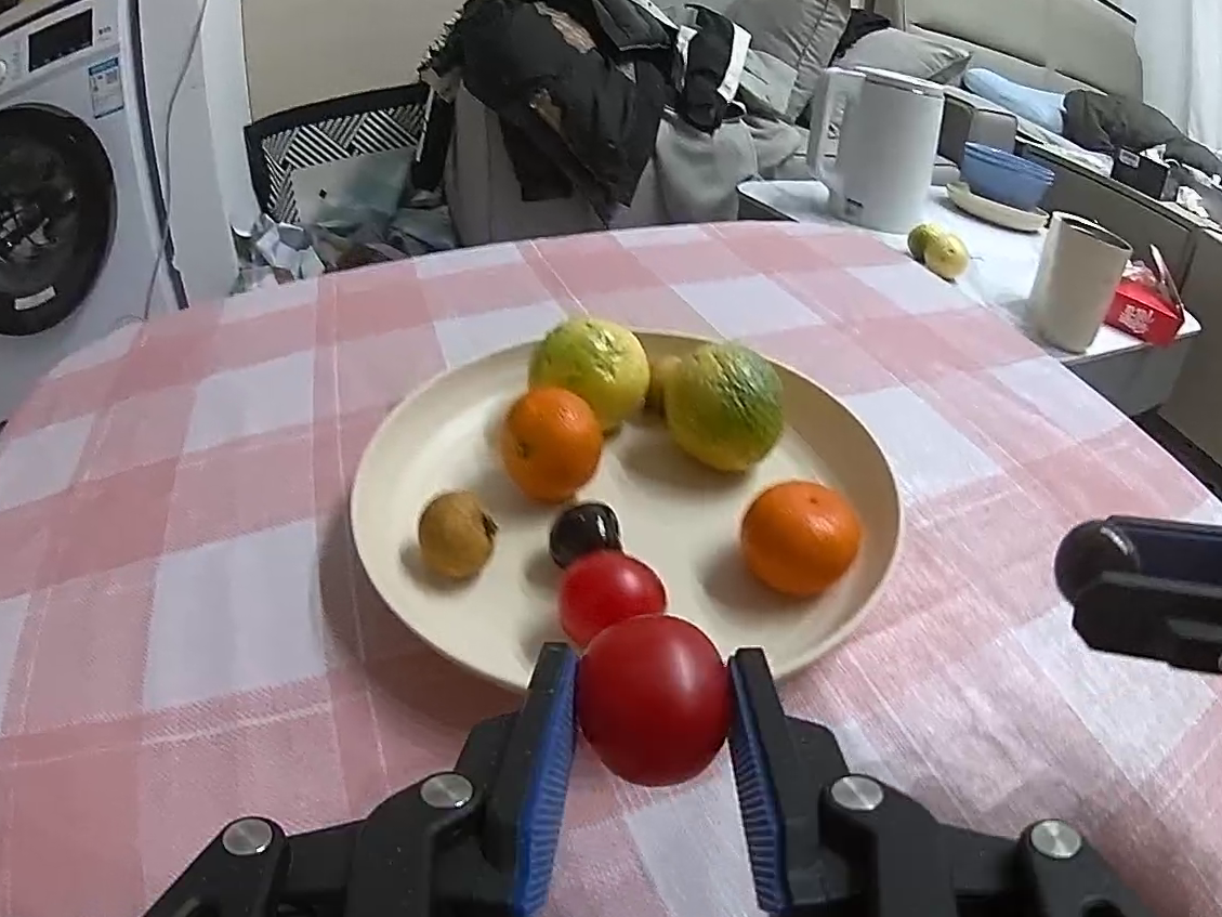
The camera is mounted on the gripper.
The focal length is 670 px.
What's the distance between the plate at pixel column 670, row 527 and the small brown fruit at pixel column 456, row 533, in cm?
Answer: 7.9cm
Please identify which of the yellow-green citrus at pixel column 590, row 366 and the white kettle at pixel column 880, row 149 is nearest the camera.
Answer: the yellow-green citrus
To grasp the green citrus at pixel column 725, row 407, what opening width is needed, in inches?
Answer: 1.9in
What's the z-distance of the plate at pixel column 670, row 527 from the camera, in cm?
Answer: 24.6cm
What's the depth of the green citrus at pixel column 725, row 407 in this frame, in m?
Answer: 0.246m
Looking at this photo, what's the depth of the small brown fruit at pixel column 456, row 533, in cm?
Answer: 20.7cm
